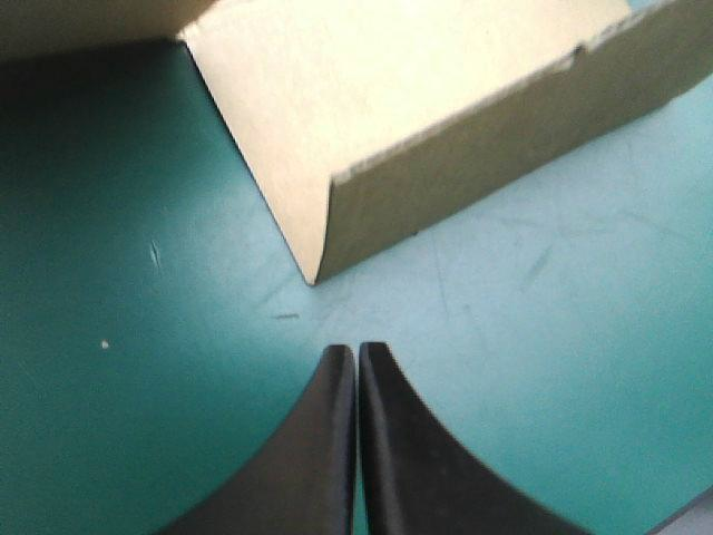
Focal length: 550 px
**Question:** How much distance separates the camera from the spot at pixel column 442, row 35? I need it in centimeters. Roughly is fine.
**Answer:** 23

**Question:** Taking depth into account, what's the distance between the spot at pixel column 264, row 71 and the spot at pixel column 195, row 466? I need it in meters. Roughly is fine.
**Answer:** 0.15

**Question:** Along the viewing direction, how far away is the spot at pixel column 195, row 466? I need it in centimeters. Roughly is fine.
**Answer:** 18

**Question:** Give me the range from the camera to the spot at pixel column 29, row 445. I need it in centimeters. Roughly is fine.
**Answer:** 18

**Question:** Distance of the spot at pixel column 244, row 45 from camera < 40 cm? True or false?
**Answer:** true

